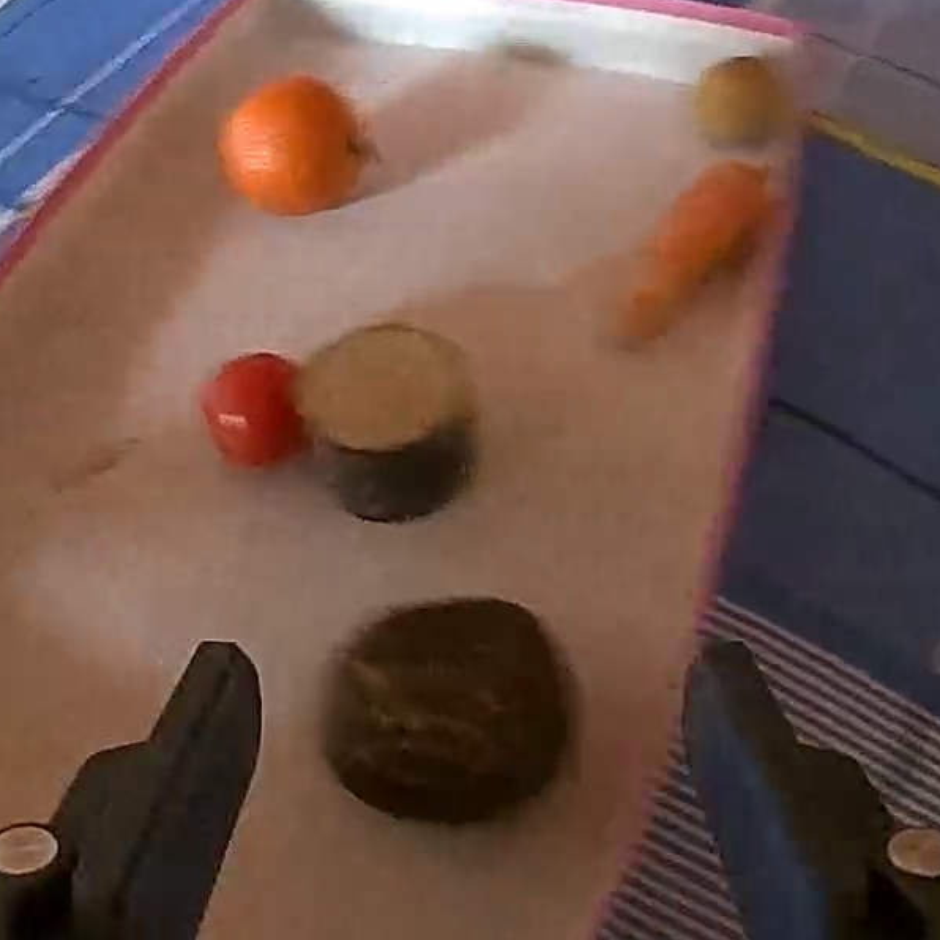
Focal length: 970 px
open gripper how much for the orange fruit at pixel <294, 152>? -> 4 centimetres
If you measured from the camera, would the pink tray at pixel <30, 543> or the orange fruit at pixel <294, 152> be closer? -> the pink tray
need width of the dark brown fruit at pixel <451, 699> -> 4 centimetres
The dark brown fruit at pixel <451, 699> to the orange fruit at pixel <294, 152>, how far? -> 15 centimetres
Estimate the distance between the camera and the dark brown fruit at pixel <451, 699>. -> 16 centimetres
